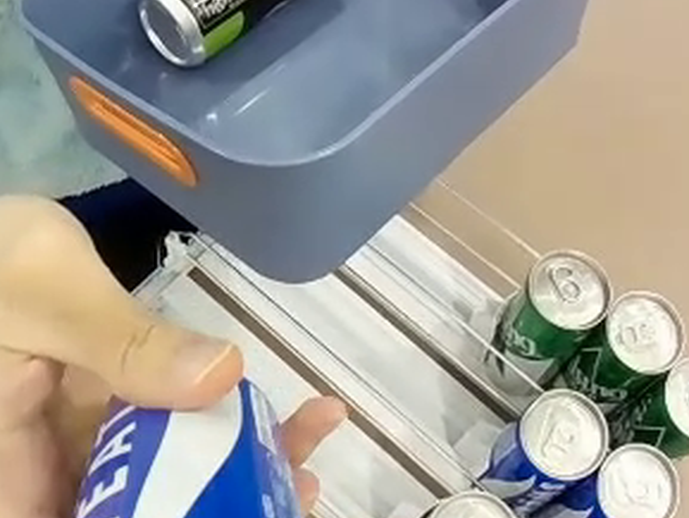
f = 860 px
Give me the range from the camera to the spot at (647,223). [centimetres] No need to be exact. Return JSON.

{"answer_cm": 70}

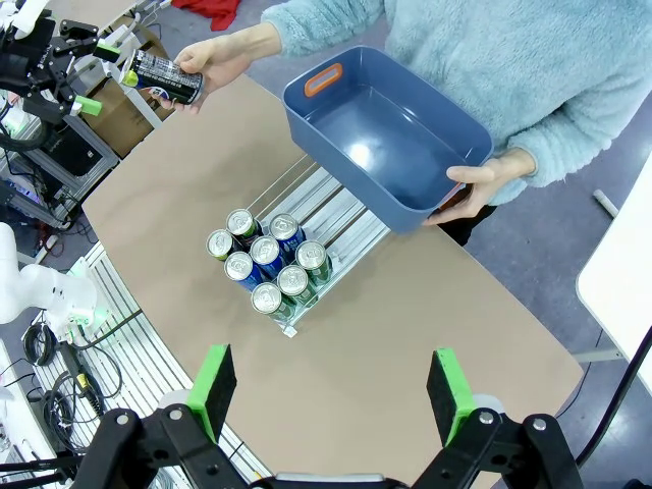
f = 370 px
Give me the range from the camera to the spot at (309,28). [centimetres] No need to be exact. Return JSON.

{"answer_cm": 53}

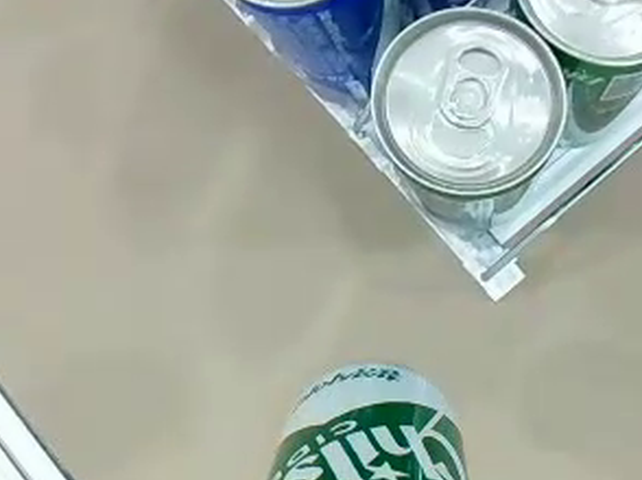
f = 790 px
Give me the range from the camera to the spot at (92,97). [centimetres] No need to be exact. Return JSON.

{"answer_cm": 39}

